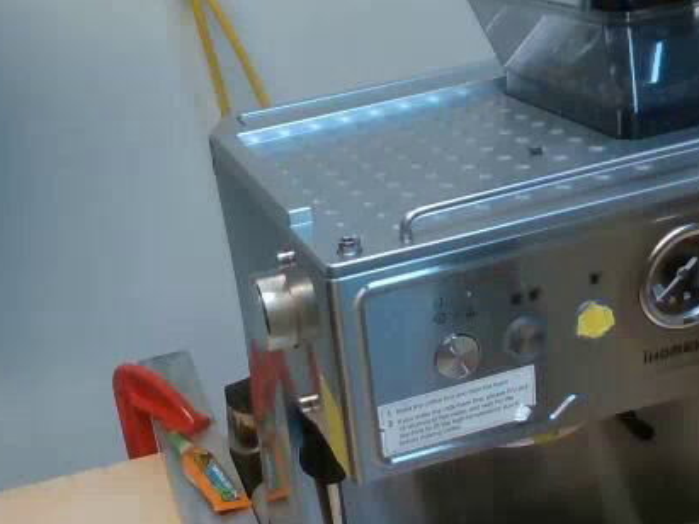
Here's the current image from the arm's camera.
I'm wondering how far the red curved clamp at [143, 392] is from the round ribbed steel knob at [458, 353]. Around 19.6 inches
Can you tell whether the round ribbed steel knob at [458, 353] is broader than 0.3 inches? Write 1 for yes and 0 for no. 1
